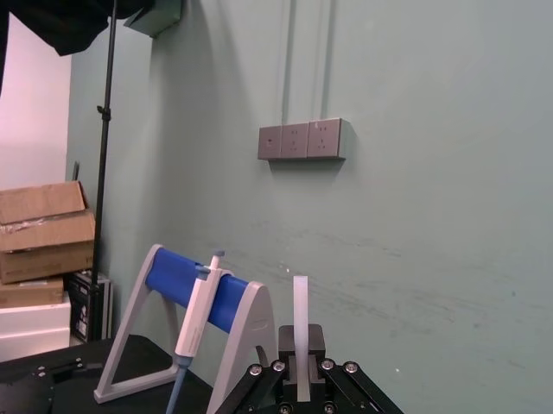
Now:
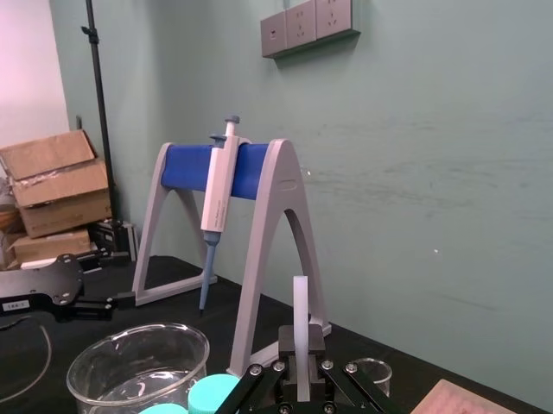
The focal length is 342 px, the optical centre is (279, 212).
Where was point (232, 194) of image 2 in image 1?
[209, 320]
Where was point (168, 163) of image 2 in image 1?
[154, 266]
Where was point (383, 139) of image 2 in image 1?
[357, 255]
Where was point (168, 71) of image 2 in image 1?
[170, 146]
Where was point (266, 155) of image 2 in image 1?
[243, 297]
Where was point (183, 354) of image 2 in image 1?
out of view
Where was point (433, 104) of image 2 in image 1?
[402, 235]
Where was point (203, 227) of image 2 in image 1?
[178, 350]
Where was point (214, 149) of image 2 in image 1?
[198, 280]
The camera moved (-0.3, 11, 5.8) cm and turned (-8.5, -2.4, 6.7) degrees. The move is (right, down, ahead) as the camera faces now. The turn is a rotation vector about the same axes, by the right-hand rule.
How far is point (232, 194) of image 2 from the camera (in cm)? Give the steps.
Same point in image 1: (209, 320)
Lens distortion: small
Without the rotation = (209, 320) rotated by (8.5, 2.4, -6.7) degrees = (236, 272)
Disparity in y = 272 − 194 = 78 px
Pixels from centre = 272 − 212 = 60 px
Depth = (focal length × move down − pixels from centre × move ahead) ÷ disparity = (342 × 11 − 60 × 5.8) ÷ 78 = (3762 − 348) ÷ 78 = 3414 ÷ 78 = 43.8 cm
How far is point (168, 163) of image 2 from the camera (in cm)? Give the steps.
Same point in image 1: (154, 266)
Lens distortion: small
Without the rotation = (154, 266) rotated by (8.5, 2.4, -6.7) degrees = (176, 227)
Disparity in y = 227 − 163 = 64 px
Pixels from centre = 227 − 212 = 15 px
Depth = (focal length × move down − pixels from centre × move ahead) ÷ disparity = (342 × 11 − 15 × 5.8) ÷ 64 = (3762 − 87) ÷ 64 = 3675 ÷ 64 = 57.4 cm
